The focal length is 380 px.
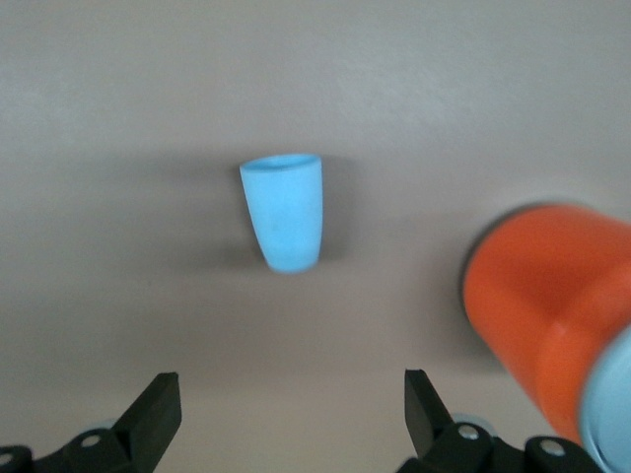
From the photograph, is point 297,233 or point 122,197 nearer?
point 297,233

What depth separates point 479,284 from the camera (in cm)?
38.6

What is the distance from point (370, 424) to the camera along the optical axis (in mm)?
497

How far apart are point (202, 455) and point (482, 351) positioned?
39.8 centimetres

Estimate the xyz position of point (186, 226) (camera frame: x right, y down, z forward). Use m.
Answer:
(-0.146, -0.013, 0.423)

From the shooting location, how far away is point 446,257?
16.78 inches

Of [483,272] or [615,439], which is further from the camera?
[483,272]

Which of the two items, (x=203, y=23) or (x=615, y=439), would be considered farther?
(x=203, y=23)

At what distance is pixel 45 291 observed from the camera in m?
0.451

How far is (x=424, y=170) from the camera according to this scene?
1.307 ft

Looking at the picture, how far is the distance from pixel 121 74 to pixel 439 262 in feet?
1.268

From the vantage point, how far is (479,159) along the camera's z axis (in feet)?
1.289

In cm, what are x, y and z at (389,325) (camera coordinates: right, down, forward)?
(8.5, 10.4, 45.3)

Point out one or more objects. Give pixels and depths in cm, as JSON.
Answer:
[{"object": "brown tabletop", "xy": [119, 99], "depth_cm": 38.5}, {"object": "cup", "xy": [284, 211], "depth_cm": 34.7}, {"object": "orange can", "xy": [547, 326], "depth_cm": 27.9}]

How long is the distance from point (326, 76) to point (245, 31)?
3.46 inches

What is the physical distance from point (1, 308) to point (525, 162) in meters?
0.625

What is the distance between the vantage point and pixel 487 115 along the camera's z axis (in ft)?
1.247

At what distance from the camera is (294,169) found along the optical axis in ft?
1.096
